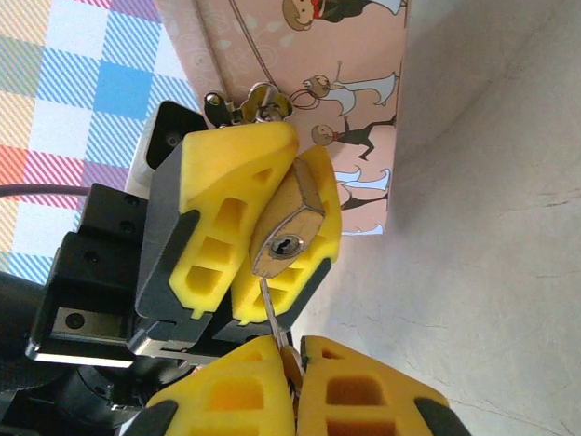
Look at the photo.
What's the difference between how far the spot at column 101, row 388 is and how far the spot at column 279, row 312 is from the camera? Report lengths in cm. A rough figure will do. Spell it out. four centimetres
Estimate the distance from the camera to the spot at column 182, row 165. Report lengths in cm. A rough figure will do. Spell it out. eleven centimetres
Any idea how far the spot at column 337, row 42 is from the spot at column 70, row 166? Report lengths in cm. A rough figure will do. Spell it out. sixty-four centimetres
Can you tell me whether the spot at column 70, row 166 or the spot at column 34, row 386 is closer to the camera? the spot at column 34, row 386
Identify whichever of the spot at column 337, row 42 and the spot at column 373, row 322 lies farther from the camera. the spot at column 373, row 322
